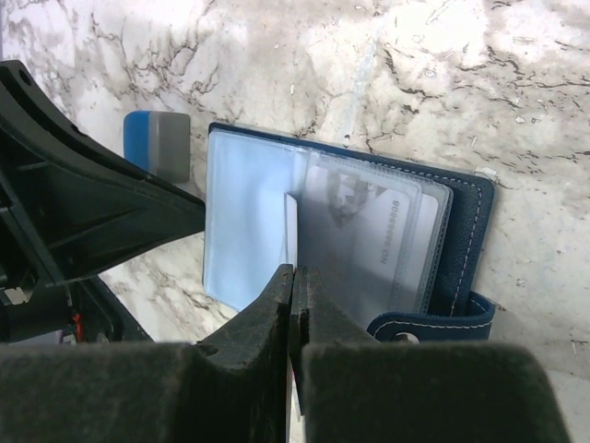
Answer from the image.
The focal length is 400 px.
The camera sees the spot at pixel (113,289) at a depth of 364 millimetres.
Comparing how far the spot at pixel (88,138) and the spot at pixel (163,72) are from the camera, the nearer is the spot at pixel (88,138).
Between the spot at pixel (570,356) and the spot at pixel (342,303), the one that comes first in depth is the spot at pixel (570,356).
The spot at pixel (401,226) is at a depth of 149 millimetres.
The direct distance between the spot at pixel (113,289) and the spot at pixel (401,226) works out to 300 millimetres.
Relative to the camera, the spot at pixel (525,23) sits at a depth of 121 millimetres.
